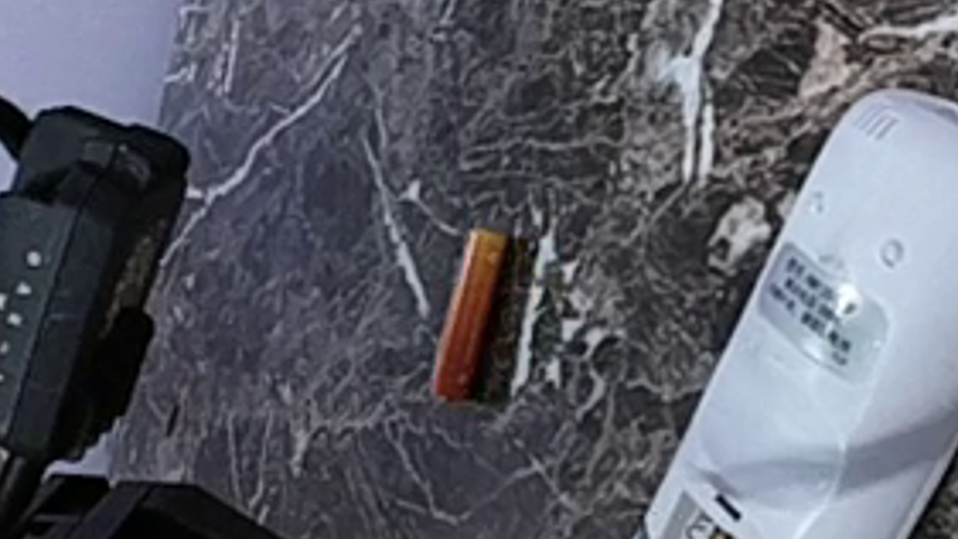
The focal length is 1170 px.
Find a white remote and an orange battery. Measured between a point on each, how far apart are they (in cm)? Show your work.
White remote: pixel (922, 240), depth ≈ 16.2 cm
Orange battery: pixel (472, 301), depth ≈ 28.6 cm
Difference across the image ≈ 8.4 cm
Depth difference = 28.6 − 16.2 = 12.4 cm
Straight-line distance = √(difference across the image² + depth difference²) = √(8.4² + 12.4²) = 15.0 cm
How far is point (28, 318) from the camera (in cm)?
16.1
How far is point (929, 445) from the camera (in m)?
0.17
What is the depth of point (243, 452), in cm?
41.0
